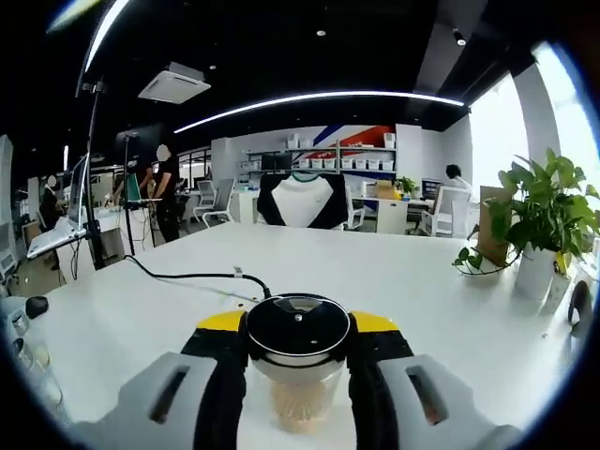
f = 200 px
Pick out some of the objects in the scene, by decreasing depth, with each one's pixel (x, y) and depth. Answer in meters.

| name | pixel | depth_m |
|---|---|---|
| white storage bin | [316, 163] | 4.813 |
| white storage bin | [347, 163] | 4.450 |
| white storage bin | [373, 164] | 4.173 |
| white storage bin | [389, 138] | 3.965 |
| white office chair | [207, 193] | 3.332 |
| green potted plant | [405, 185] | 2.508 |
| brown cardboard box | [385, 189] | 2.443 |
| white office chair | [226, 187] | 2.087 |
| white ceiling air conditioner | [177, 83] | 1.896 |
| white office chair | [440, 222] | 1.609 |
| black computer monitor | [143, 142] | 1.283 |

